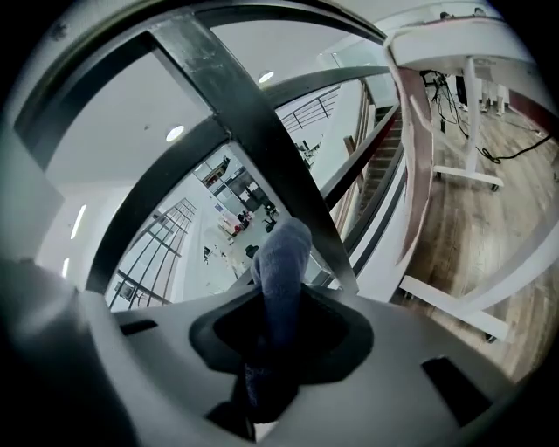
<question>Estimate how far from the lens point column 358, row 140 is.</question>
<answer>2.447 meters</answer>
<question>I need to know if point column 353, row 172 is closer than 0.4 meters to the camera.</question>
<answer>Yes</answer>
